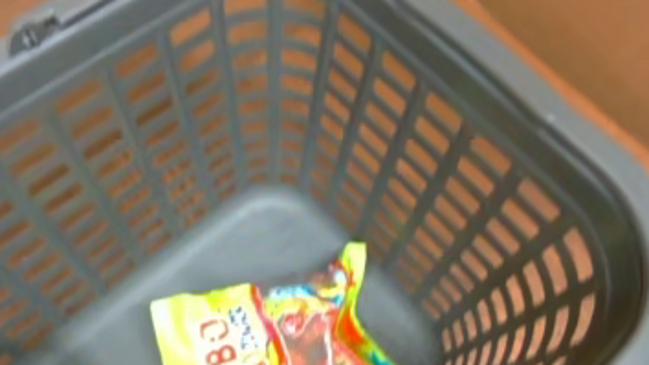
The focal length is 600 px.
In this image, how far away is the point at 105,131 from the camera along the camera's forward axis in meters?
0.341

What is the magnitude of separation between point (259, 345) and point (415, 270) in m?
0.131

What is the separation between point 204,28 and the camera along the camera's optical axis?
35.4 cm

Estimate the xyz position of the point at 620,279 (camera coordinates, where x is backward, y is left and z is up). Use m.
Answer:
(-0.266, -0.136, -0.045)

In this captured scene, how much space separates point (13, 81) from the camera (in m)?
0.275

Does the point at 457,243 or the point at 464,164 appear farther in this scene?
the point at 464,164

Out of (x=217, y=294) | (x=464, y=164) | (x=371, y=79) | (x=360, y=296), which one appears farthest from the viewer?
(x=464, y=164)

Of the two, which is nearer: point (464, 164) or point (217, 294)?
point (217, 294)

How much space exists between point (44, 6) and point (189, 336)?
0.825 ft

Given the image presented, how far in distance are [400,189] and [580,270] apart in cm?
15.6

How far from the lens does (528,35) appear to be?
0.671 metres

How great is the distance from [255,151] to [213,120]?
2.69 inches

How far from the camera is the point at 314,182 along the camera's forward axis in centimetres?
49.7

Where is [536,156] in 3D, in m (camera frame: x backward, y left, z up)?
(-0.294, -0.105, 0.012)

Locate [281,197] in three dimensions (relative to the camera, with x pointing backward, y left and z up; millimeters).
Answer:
(-522, 37, -14)

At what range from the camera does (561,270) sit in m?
0.311

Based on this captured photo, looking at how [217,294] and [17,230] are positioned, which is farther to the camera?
[217,294]

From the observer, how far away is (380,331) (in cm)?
47.9

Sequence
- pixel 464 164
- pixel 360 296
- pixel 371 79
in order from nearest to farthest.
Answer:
pixel 371 79 → pixel 360 296 → pixel 464 164

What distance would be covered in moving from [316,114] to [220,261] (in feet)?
0.510

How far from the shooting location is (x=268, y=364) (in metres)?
0.440

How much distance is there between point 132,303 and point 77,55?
9.60 inches

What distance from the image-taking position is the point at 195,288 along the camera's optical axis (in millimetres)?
484
